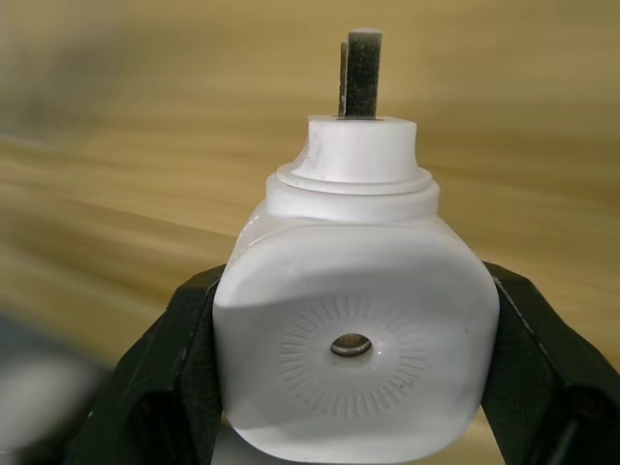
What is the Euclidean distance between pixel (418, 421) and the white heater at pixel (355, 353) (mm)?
approx 21 millimeters
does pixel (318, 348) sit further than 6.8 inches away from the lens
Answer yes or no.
No
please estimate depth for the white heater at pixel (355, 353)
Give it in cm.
Looks like 8.1 centimeters.
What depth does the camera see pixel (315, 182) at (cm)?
Looks like 7.1 centimeters.
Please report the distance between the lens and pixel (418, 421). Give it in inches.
3.2 inches or so.
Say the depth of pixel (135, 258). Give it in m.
Somewhere near 0.228 meters.
